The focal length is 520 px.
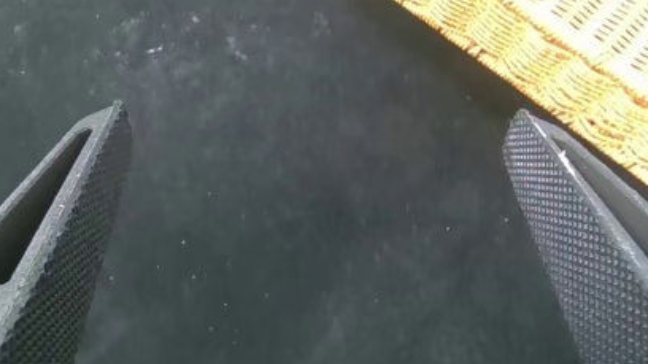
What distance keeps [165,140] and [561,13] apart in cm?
27.0

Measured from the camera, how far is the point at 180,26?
1.153 feet

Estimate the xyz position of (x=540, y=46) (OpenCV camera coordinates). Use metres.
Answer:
(0.118, -0.074, 0.289)

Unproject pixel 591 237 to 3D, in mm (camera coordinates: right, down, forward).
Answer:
(45, 9, 93)

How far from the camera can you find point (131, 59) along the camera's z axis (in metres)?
0.34

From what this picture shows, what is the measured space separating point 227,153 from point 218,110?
31 mm

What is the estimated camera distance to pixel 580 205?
0.10m

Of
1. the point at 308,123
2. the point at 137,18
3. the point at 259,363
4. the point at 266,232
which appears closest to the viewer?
the point at 259,363

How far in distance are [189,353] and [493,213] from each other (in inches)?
7.52

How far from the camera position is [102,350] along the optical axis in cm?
28.6

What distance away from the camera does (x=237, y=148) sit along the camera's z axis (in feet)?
1.06

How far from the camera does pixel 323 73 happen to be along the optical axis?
340 mm

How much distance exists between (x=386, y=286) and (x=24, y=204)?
0.23 m

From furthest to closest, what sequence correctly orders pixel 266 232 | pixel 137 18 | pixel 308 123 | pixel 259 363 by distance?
pixel 137 18
pixel 308 123
pixel 266 232
pixel 259 363

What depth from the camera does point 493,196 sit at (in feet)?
1.03

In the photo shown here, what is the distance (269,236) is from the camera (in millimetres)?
307

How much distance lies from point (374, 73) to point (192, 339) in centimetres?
19.8

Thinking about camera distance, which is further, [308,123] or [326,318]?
[308,123]

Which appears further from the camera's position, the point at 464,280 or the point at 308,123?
the point at 308,123

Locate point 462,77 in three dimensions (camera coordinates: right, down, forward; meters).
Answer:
(0.089, -0.068, 0.338)

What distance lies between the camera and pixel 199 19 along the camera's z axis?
35.3 cm

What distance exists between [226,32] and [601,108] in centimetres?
23.5

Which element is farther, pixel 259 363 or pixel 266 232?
pixel 266 232
